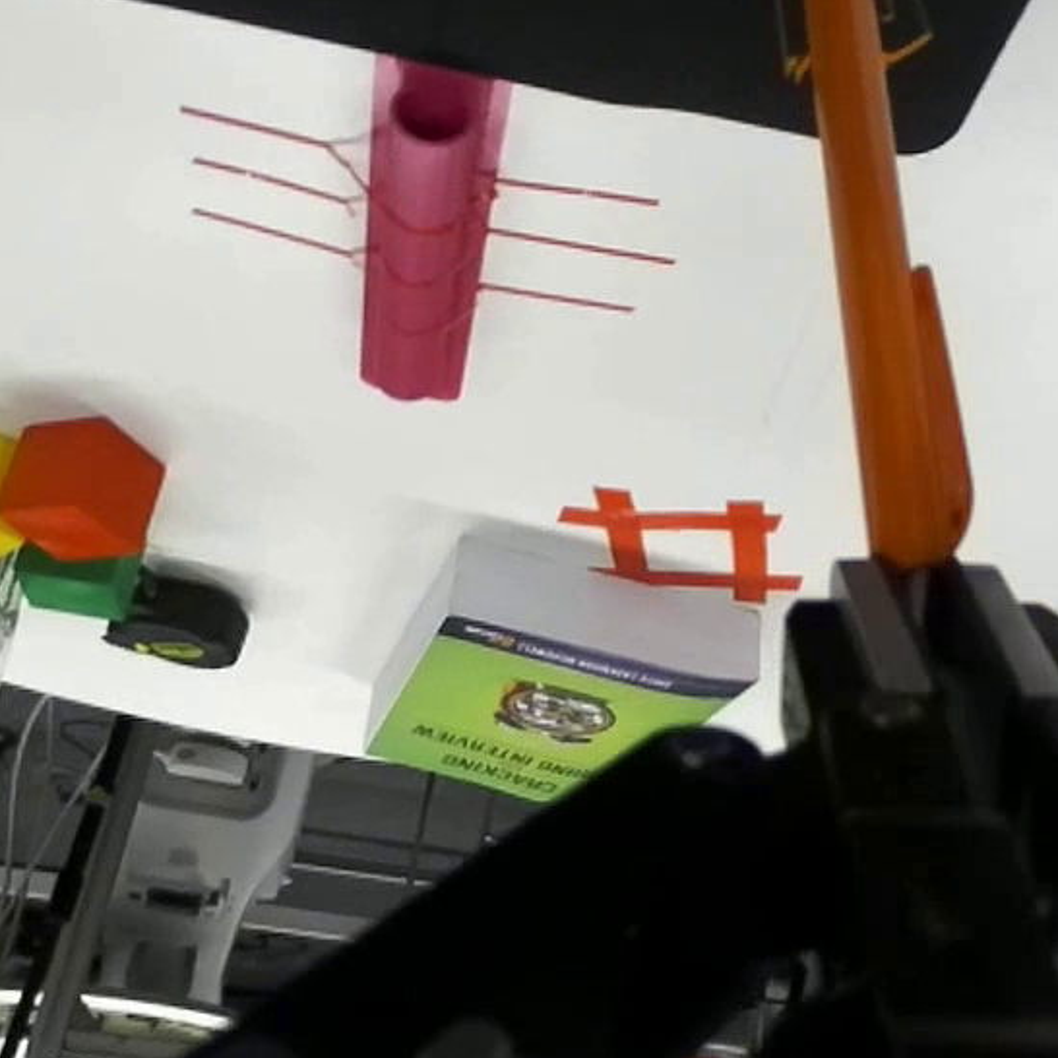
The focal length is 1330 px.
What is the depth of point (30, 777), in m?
3.45
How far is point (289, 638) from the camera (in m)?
0.84
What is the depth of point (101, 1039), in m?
1.72
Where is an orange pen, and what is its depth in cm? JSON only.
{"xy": [907, 429], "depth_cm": 17.3}
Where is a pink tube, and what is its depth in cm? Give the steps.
Position in the image: (435, 105)
Edges: (367, 226), (487, 233)
Size in the image = √((487 − 367)² + (233 − 226)²) = 120 px
True size ≈ 4.2 cm
Distance = focal length × true size ÷ size in the image = 1330 × 4.2 ÷ 120 = 46.5 cm
